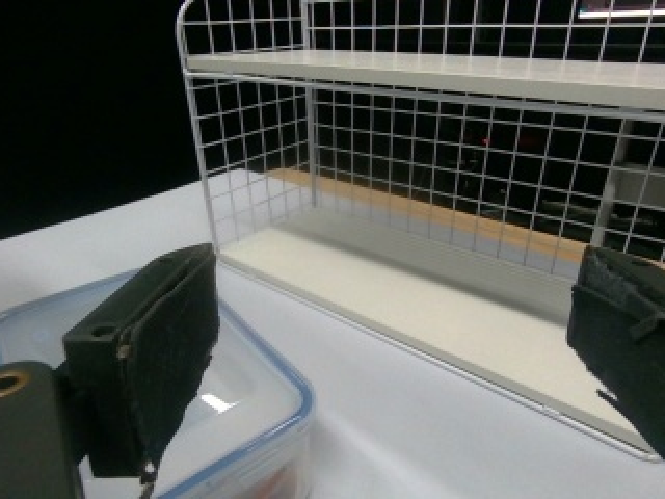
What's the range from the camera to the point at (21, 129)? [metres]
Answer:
0.630
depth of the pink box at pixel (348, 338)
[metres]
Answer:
pink box not found
